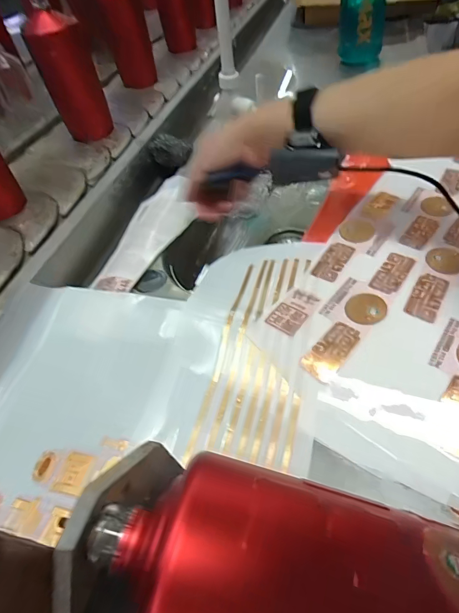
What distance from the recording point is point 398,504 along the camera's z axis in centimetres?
25.7

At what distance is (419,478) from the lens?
10.55 inches

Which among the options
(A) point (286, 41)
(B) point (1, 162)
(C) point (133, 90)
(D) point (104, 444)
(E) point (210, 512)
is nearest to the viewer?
(E) point (210, 512)

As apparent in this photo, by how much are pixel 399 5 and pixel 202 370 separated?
3.669ft

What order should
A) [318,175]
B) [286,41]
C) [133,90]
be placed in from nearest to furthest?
[318,175], [133,90], [286,41]

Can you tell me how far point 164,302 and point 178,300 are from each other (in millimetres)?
15

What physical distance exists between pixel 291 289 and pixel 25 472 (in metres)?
0.287

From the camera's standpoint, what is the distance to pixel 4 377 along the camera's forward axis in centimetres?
38.7

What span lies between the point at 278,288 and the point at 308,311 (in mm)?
44

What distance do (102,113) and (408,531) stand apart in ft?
2.332

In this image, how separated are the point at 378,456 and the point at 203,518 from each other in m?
0.176

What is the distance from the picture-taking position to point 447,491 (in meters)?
0.258

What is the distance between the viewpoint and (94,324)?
0.411 meters

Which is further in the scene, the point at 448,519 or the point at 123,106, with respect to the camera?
the point at 123,106

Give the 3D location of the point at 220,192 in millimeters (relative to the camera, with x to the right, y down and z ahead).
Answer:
(-11, -140, 451)

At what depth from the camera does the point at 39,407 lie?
0.364m

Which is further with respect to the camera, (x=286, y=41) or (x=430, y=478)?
(x=286, y=41)

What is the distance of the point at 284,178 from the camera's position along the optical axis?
37.6 cm

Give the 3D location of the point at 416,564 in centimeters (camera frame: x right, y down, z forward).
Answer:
(7.4, 10.2, 14.7)

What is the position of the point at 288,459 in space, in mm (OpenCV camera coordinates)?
(45, 115, 284)

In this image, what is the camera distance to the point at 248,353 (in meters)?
0.347

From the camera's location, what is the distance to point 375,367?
1.041ft

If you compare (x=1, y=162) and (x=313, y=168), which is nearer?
(x=313, y=168)
